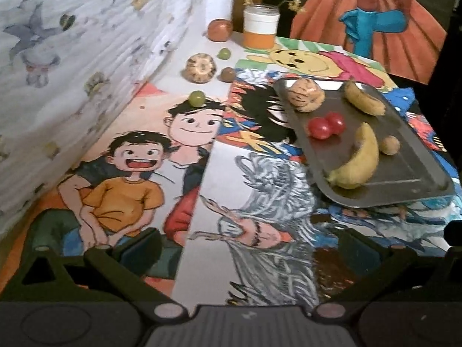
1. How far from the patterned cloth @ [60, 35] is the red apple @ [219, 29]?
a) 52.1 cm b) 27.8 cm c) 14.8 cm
a)
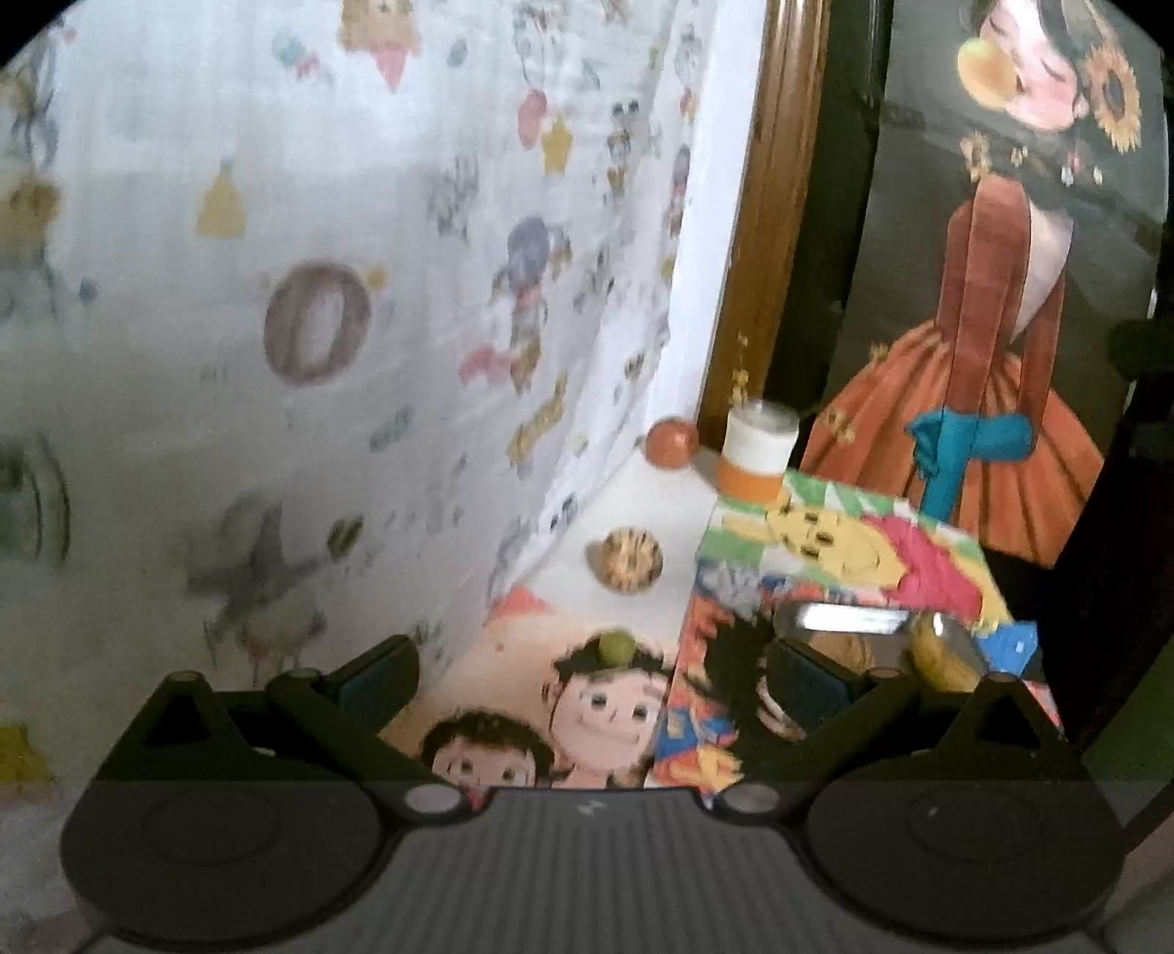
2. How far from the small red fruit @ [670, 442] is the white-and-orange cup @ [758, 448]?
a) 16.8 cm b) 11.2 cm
b)
